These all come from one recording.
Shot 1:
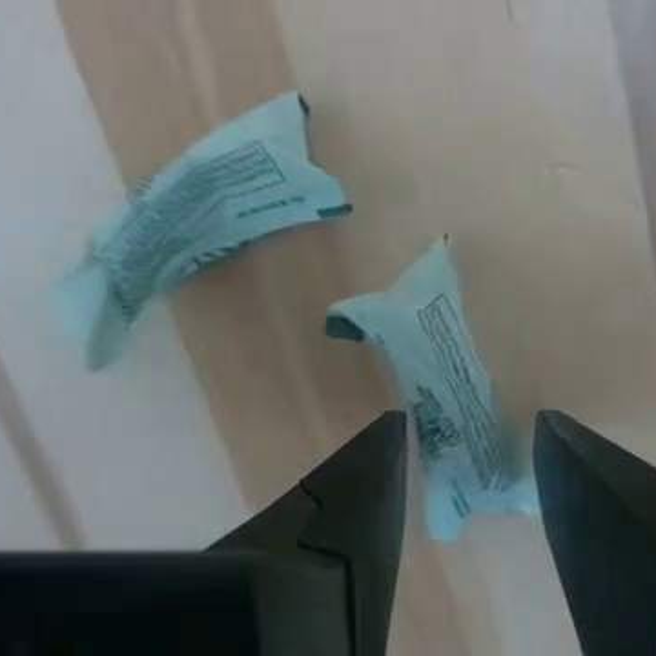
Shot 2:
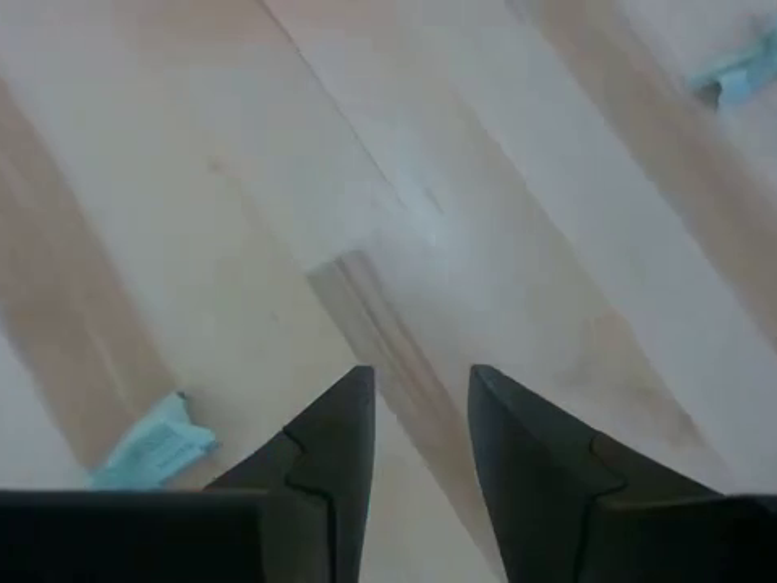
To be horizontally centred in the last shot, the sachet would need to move right.
